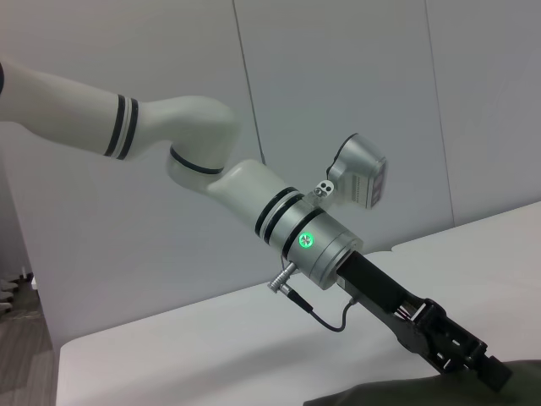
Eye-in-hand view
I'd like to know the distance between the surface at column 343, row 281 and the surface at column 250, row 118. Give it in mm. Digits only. 473
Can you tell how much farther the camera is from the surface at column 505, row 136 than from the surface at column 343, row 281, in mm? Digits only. 603
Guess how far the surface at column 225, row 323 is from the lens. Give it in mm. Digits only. 754
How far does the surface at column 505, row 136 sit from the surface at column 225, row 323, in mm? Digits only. 726
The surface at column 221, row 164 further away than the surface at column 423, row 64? no
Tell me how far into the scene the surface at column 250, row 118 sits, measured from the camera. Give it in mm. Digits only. 891
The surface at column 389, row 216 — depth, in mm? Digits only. 1010
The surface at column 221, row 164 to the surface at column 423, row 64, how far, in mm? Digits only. 624
